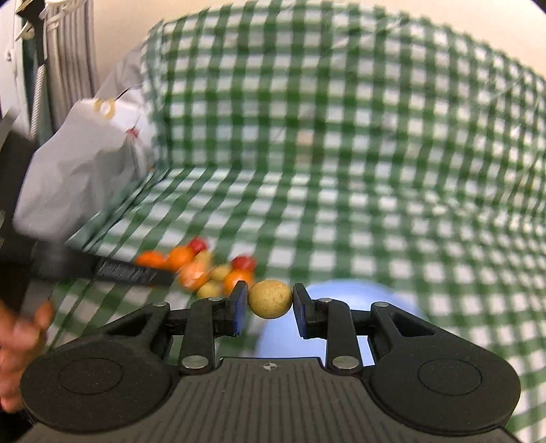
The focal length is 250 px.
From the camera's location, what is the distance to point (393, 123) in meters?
0.479

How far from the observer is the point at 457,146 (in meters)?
0.453

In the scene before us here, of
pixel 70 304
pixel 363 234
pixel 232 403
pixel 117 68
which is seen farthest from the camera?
pixel 117 68

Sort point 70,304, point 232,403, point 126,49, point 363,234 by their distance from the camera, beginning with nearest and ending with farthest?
point 232,403 < point 70,304 < point 363,234 < point 126,49

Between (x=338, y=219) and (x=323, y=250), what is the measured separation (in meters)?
0.088

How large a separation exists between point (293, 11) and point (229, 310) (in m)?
0.606

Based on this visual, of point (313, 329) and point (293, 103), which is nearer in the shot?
point (313, 329)

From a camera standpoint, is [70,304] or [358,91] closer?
[70,304]

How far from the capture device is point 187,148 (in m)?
0.582

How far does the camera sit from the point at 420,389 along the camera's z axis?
1.65 inches

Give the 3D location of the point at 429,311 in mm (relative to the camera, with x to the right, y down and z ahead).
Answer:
(222, 116, 294)

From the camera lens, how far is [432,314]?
11.41 inches

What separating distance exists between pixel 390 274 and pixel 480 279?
18.1 cm

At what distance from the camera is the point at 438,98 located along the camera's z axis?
42.5cm

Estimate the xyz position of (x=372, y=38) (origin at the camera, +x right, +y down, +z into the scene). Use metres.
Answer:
(0.220, -0.410, 0.404)

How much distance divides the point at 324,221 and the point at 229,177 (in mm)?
251

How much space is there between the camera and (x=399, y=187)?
0.528 metres

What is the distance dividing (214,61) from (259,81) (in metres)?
0.123

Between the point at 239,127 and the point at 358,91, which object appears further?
the point at 239,127

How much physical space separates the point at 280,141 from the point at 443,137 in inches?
15.03

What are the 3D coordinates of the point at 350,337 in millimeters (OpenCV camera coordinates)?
(24, 33, 70)

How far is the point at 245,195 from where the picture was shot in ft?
1.663

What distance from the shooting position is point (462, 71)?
0.376 metres
